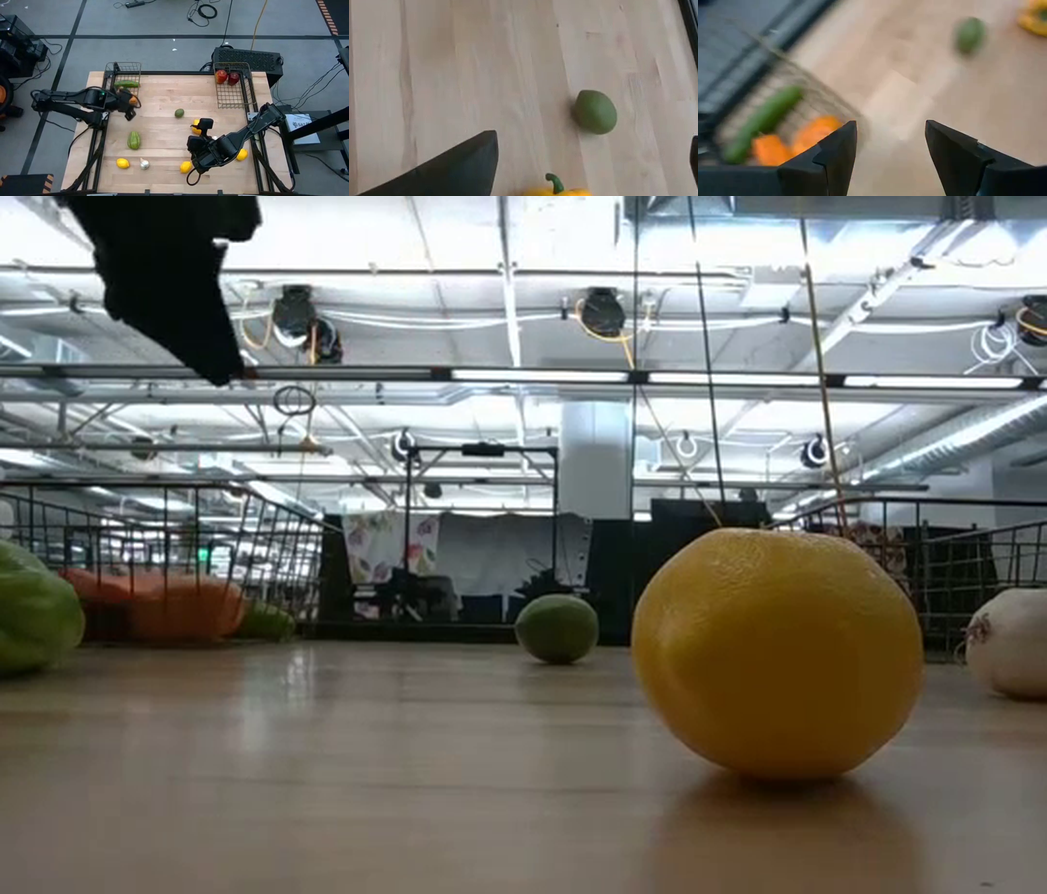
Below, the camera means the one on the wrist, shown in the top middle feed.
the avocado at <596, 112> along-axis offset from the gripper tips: 24.1 centimetres
